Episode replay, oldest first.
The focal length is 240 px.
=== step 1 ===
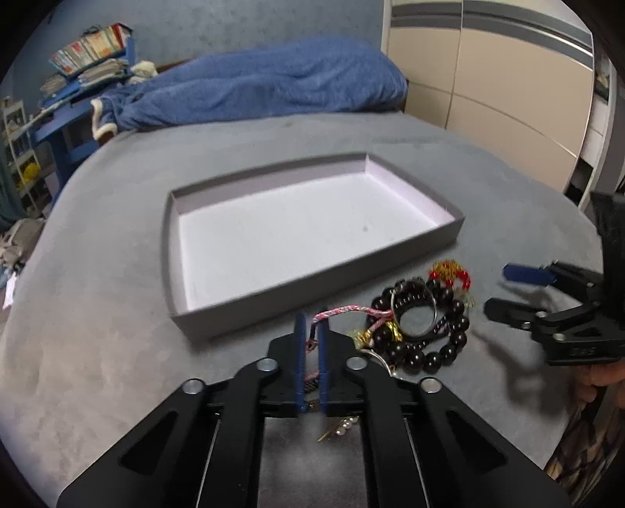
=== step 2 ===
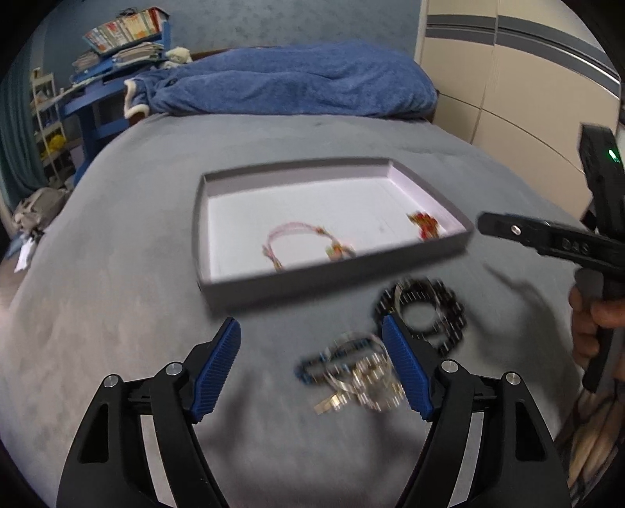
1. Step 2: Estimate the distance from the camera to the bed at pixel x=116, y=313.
160 millimetres
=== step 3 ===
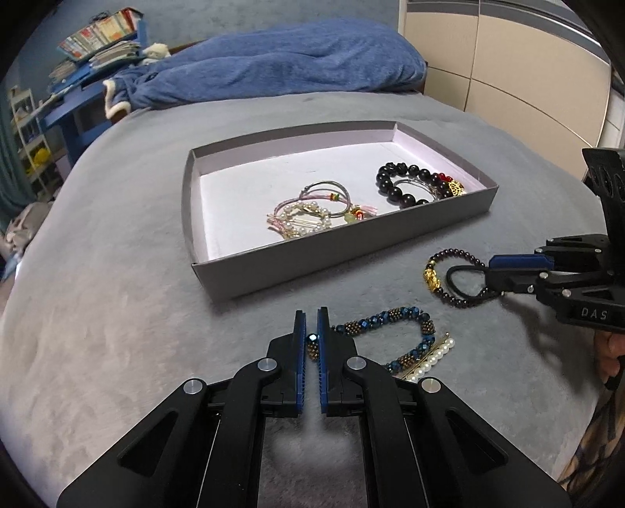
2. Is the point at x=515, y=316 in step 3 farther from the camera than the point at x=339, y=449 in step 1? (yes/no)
yes
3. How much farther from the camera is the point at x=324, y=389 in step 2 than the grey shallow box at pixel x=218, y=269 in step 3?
23 millimetres
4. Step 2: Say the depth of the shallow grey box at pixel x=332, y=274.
187 millimetres
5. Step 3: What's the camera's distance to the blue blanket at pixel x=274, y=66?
702 millimetres
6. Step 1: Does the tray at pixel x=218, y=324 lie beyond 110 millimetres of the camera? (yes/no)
yes
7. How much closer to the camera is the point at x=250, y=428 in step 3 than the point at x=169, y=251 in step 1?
136 millimetres
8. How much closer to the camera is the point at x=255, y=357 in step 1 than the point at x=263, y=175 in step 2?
155 millimetres
